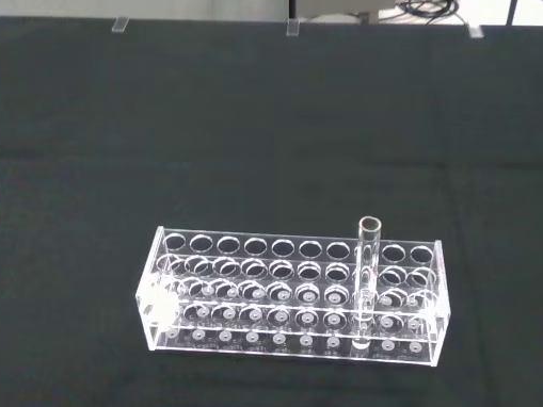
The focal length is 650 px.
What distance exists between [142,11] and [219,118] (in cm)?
107.3

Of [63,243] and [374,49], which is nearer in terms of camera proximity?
[63,243]

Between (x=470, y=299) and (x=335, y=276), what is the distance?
0.140m

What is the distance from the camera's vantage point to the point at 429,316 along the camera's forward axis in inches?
20.83

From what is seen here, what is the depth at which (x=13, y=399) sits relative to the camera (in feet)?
1.764

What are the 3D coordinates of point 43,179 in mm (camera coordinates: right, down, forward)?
(-251, -26, 734)

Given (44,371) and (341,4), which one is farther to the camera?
(341,4)

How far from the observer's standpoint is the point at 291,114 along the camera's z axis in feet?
2.693

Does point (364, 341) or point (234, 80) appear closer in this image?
point (364, 341)

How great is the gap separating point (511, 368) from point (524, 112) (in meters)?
0.390

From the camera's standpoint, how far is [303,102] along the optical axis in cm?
84.0

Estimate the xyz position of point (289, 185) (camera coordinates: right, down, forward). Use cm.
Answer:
(2.0, -2.0, 72.3)

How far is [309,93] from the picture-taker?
0.854 meters

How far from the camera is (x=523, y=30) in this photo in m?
0.971

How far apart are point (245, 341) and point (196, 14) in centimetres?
144.0

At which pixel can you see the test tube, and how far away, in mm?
(370, 276), 501 mm

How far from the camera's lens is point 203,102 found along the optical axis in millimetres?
839

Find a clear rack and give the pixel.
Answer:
(291, 296)

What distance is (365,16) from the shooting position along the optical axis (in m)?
2.104
